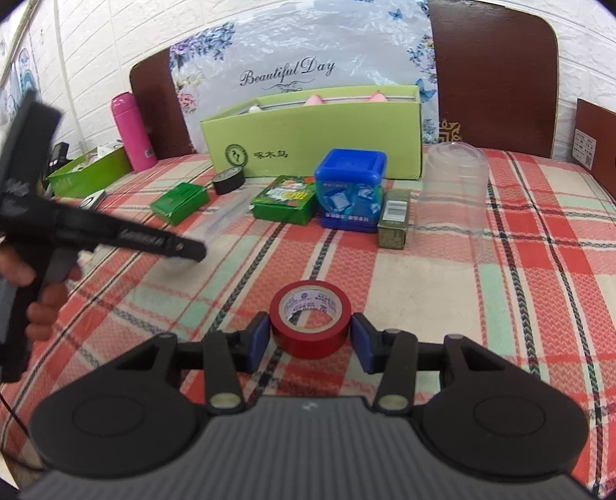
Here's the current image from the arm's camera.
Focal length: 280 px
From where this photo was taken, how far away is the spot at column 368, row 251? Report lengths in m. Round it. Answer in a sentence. Along the camera's viewing axis, the spot at column 368, row 251 is 0.23 meters out.
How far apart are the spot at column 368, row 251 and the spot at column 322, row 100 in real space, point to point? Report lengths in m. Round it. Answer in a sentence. The direct distance between the spot at column 368, row 251 and the spot at column 322, row 100 works out to 0.31 meters.
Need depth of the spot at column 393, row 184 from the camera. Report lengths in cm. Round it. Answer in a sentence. The spot at column 393, row 184 appears at a camera distance of 30 centimeters.
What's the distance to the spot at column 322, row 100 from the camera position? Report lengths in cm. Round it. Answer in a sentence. In camera coordinates, the spot at column 322, row 100 has a depth of 42 centimeters.
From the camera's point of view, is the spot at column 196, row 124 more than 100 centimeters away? No
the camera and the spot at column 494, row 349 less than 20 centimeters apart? Yes
